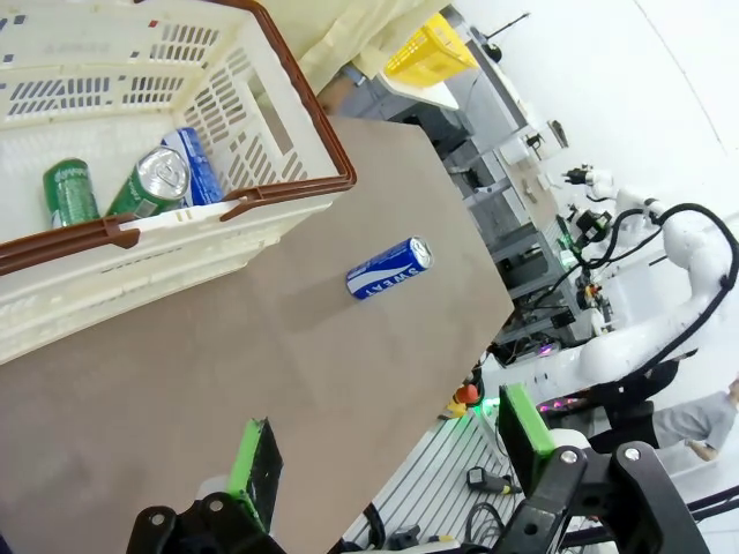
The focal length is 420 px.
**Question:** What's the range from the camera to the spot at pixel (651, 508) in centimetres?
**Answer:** 7.2 cm

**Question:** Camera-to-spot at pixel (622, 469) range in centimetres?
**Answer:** 8.7 cm

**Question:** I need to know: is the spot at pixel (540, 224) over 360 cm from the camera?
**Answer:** Nope

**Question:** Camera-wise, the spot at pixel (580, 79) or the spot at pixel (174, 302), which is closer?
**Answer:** The spot at pixel (174, 302)

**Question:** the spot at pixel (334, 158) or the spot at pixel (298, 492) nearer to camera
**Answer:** The spot at pixel (334, 158)

